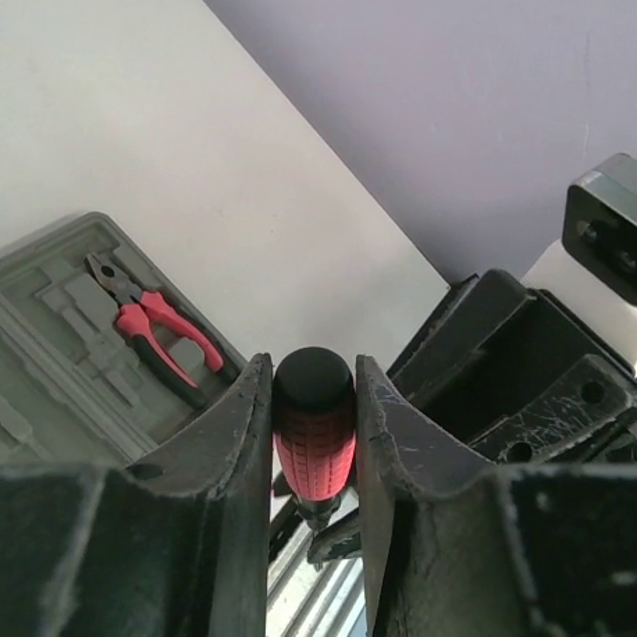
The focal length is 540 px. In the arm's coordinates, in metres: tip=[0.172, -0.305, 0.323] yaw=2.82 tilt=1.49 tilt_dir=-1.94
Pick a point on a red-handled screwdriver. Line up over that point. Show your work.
Red-handled screwdriver: at (315, 401)
Spot straight below the gripper: (67, 548)
Offset right in the image ≈ -0.010 m, after correcting for the viewing angle (in raw pixels, the point is right of the landing spot)
Offset up in the image ≈ -0.017 m, after correcting for the viewing angle (in raw pixels, the point is above the landing spot)
Image right, in the arm's axes = (cos(yaw), sin(yaw)) = (cos(2.82), sin(2.82)) = (-0.949, 0.316)
Image up, in the arm's axes = (-sin(yaw), cos(yaw)) = (-0.316, -0.949)
Move = offset right · image right + offset up · image up = -0.010 · (-0.949, 0.316) + (-0.017) · (-0.316, -0.949) = (0.015, 0.013) m
Target = tip + move = (0.172, -0.305) + (0.015, 0.013) = (0.187, -0.292) m
Distance to move = √(0.015² + 0.013²) = 0.01985 m
Already lined up (within 0.02 m)? 0.01985 < 0.02, so yes
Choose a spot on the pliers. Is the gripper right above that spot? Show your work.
Pliers: at (142, 309)
Spot straight below the gripper: (67, 548)
Offset right in the image ≈ 0.010 m
Offset up in the image ≈ 0.186 m
Image right, in the arm's axes = (cos(yaw), sin(yaw)) = (cos(2.82), sin(2.82)) = (-0.949, 0.316)
Image up, in the arm's axes = (-sin(yaw), cos(yaw)) = (-0.316, -0.949)
Move = offset right · image right + offset up · image up = 0.010 · (-0.949, 0.316) + 0.186 · (-0.316, -0.949) = (-0.068, -0.173) m
Target = tip + move = (0.172, -0.305) + (-0.068, -0.173) = (0.104, -0.478) m
Distance to move = √((-0.068)² + (-0.173)²) = 0.186 m
Lined up (within 0.02 m)? 0.186 ≥ 0.02, so no
